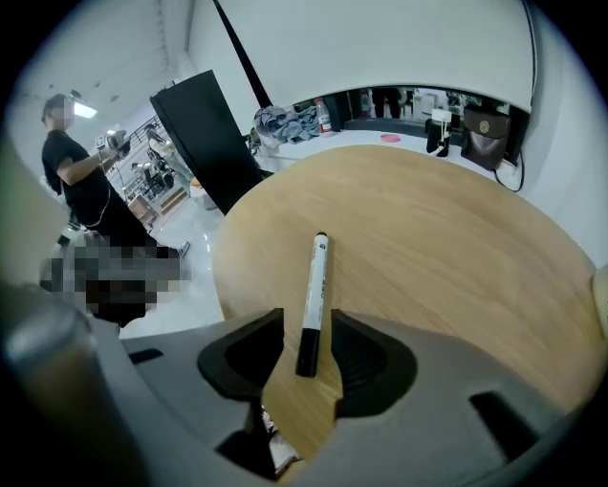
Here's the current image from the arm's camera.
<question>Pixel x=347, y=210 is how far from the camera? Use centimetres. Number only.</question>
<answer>20.5</answer>
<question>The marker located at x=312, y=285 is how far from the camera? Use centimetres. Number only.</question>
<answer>13.6</answer>
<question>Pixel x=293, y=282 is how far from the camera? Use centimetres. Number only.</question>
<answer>15.8</answer>
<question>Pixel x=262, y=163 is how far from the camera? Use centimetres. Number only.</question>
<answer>143.8</answer>
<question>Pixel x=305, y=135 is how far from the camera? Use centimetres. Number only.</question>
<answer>78.0</answer>
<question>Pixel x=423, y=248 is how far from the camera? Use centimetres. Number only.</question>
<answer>13.3</answer>
